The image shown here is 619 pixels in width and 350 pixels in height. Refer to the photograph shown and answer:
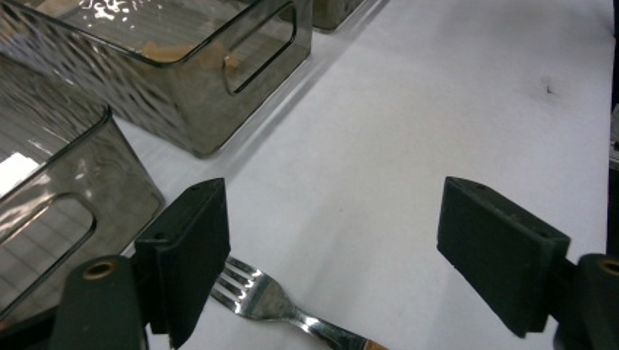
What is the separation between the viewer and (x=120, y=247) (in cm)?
17.2

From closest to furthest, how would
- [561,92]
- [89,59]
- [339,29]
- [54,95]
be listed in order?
[54,95], [89,59], [561,92], [339,29]

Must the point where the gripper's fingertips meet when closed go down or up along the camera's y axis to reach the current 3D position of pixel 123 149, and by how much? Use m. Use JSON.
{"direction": "up", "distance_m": 0.020}

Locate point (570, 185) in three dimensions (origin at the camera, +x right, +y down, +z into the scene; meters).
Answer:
(0.174, 0.007, 0.209)

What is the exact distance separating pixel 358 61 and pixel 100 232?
236mm

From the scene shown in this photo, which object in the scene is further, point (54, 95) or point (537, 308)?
point (54, 95)

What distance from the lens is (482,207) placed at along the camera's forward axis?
8.1 cm

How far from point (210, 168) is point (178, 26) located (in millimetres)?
184

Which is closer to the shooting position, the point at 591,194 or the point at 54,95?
the point at 54,95

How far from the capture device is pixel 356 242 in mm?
184

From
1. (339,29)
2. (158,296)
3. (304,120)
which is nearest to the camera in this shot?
(158,296)

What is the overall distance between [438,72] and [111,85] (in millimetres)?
255

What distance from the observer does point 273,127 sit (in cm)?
23.6

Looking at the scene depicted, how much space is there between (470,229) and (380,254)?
9.9 centimetres

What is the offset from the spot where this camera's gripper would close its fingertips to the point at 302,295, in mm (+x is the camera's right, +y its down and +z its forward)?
(-13, 56, 53)

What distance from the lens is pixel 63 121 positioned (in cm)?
19.1

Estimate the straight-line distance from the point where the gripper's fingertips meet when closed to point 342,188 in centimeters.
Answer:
9.3

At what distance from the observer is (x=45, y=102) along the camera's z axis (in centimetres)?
18.2

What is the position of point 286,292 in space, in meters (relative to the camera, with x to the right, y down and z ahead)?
(-0.012, 0.062, 0.168)

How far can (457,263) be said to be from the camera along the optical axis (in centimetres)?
9.2

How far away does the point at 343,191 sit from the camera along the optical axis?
8.06 inches

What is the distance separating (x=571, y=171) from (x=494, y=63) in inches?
4.84

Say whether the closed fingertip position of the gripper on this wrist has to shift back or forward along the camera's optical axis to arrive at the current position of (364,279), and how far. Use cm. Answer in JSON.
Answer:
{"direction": "forward", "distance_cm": 5.9}

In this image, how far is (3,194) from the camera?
0.111m

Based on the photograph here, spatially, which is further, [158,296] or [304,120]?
[304,120]

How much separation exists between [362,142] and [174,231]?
17.8 centimetres

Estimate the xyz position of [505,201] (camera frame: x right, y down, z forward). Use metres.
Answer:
(0.050, 0.007, 0.081)
